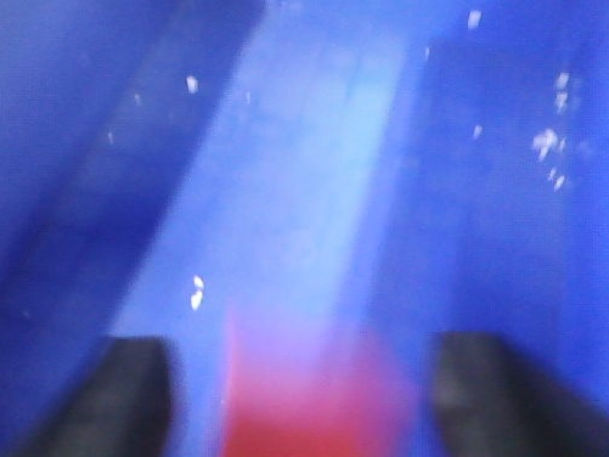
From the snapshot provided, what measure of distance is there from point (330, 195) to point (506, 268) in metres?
0.116

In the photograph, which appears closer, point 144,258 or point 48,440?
point 48,440

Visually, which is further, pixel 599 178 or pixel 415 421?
pixel 599 178

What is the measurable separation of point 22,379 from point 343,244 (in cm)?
19.1

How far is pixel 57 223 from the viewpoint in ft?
1.188

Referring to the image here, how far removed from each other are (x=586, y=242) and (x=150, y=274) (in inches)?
10.19

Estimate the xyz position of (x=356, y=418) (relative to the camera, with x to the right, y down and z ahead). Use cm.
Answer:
(1.2, 4.5, 14.5)

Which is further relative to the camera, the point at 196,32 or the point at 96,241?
the point at 196,32

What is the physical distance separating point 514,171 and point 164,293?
24.0 centimetres

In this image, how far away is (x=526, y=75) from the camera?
0.455 m

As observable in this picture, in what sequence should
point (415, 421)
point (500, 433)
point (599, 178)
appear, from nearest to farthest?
1. point (500, 433)
2. point (415, 421)
3. point (599, 178)

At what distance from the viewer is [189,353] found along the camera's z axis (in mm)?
326

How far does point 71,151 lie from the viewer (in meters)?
0.371

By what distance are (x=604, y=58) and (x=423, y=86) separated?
11.8 cm

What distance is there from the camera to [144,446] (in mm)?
94

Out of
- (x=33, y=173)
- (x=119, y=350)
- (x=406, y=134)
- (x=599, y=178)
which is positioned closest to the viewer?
(x=119, y=350)

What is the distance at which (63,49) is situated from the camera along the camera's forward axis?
1.116 ft

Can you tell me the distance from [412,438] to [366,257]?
10.5cm

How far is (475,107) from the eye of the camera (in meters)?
0.435

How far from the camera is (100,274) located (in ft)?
1.140

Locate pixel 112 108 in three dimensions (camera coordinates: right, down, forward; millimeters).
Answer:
(-132, -82, 409)

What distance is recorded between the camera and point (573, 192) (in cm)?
39.6

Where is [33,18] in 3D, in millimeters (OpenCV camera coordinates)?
(-141, -109, 309)
